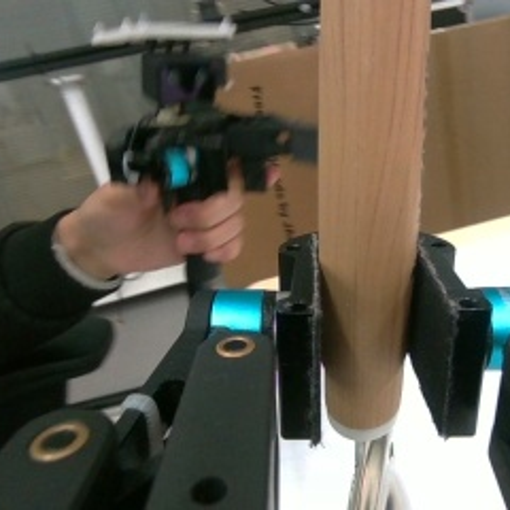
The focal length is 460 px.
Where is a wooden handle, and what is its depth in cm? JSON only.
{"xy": [375, 30], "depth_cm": 7.1}
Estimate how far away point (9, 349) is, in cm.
37.7
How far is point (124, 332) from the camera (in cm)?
193.6
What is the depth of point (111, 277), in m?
0.370
